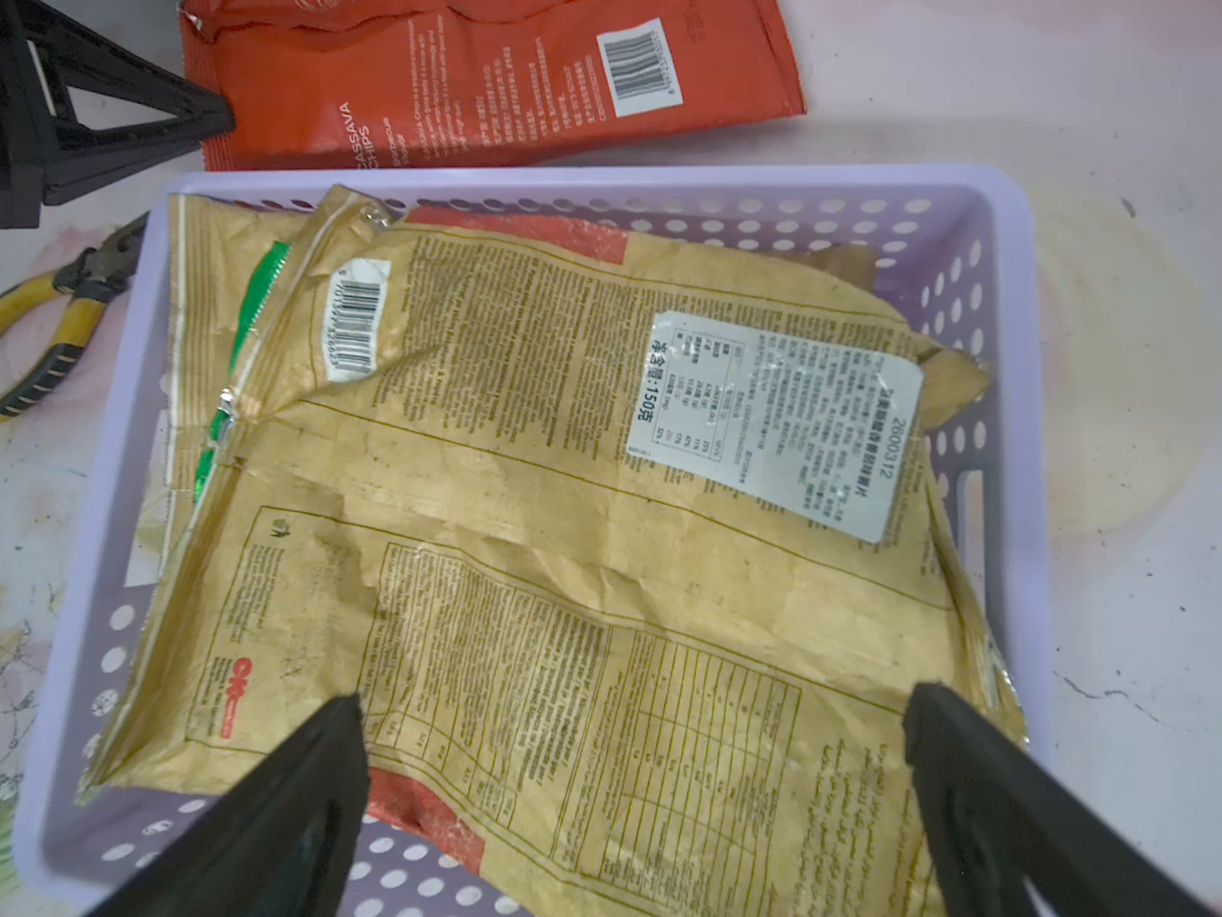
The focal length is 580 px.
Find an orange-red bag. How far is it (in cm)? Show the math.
Pixel: (423, 22)
Edges: (192, 24), (779, 17)
Size in pixels = √((779 − 192)² + (24 − 17)²) = 587 px
Actual size ≈ 30.8 cm
Depth = focal length × actual size ÷ size in pixels = 580 × 30.8 ÷ 587 = 30.4 cm
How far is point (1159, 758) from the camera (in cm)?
22.8
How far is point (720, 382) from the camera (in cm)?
20.1
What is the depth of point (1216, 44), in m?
0.268
